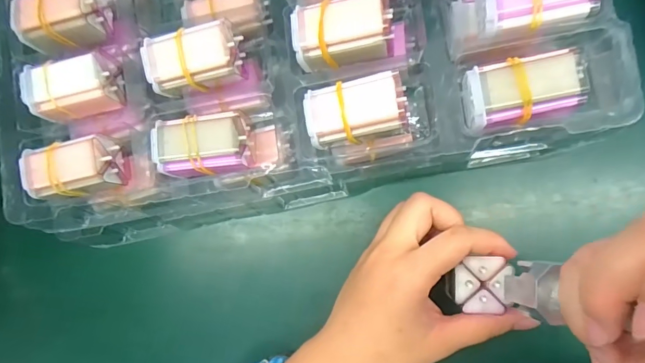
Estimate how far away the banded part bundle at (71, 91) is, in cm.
28.6
